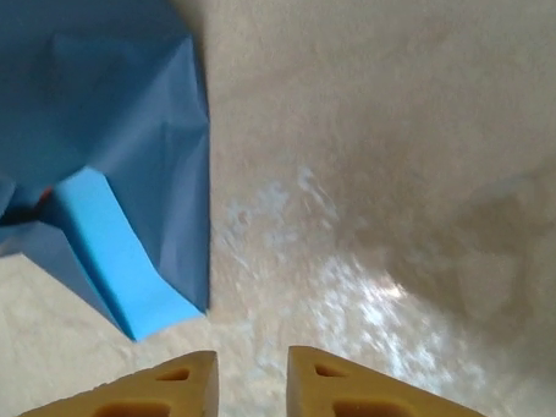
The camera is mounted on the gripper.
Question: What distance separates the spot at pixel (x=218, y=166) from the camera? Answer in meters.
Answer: 0.119

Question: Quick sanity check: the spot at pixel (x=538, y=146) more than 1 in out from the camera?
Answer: Yes

